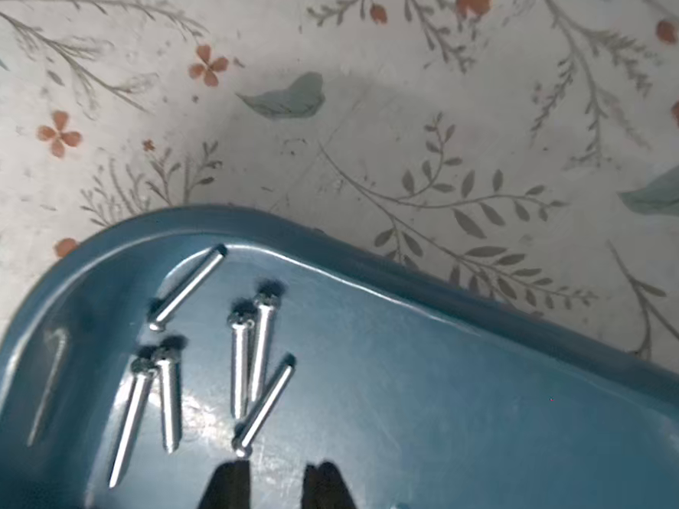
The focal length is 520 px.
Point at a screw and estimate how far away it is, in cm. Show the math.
Pixel: (244, 321)
Edges: (242, 311), (242, 418)
Size in pixels = 418 − 311 = 107 px
Physical size ≈ 3.5 cm
Distance from the camera = focal length × physical size ÷ size in pixels = 520 × 3.5 ÷ 107 = 17.0 cm
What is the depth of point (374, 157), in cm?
17.2
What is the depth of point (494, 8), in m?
0.17
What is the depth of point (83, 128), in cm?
17.4
